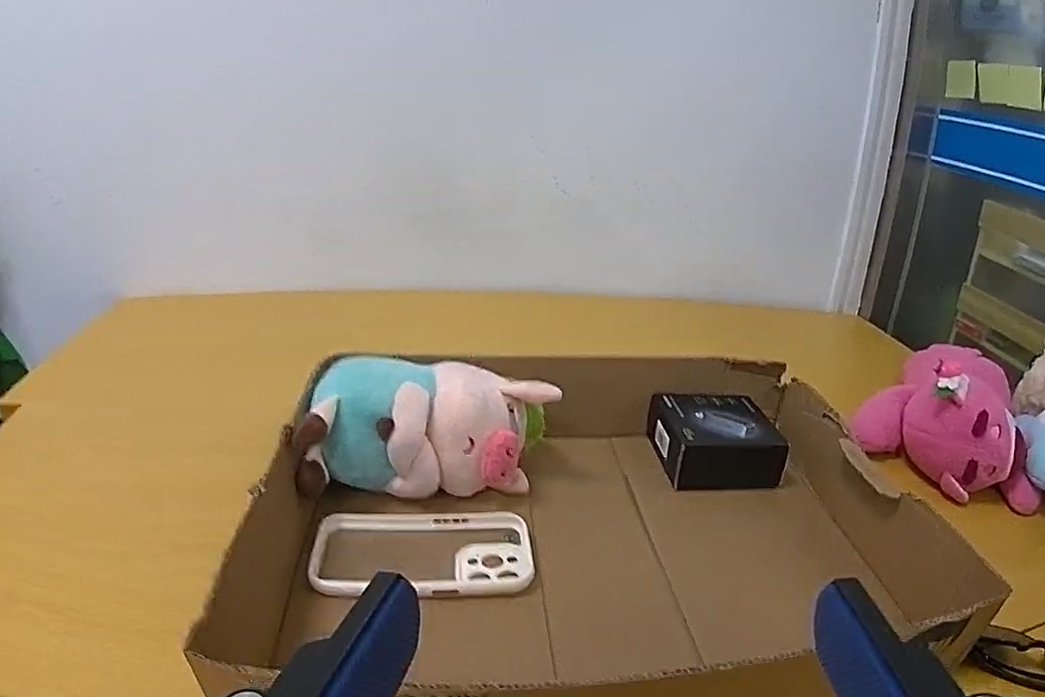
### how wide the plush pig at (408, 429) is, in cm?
10 cm

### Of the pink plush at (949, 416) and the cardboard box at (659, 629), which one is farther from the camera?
the pink plush

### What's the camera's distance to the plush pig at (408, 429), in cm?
41 cm

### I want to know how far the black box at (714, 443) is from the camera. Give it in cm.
50 cm

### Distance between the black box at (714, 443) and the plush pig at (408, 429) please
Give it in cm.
24 cm

